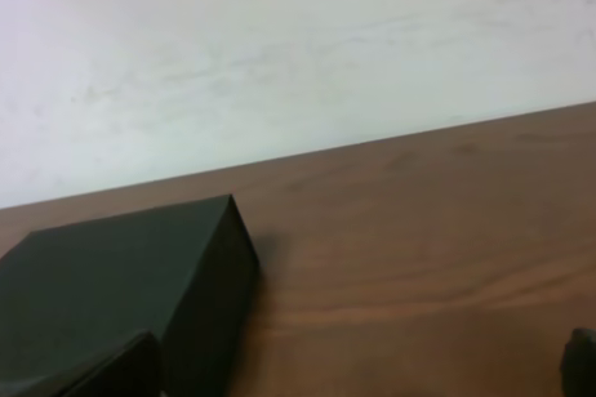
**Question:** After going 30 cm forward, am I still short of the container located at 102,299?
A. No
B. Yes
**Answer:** A

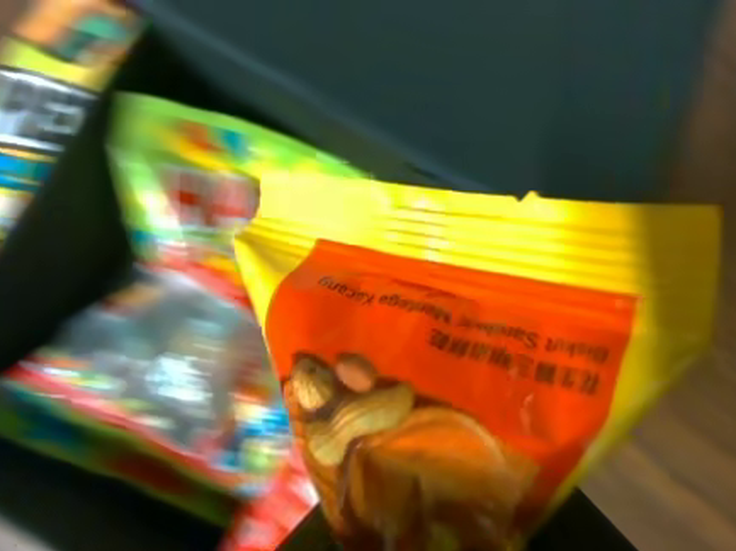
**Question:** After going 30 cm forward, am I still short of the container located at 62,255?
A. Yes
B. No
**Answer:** B

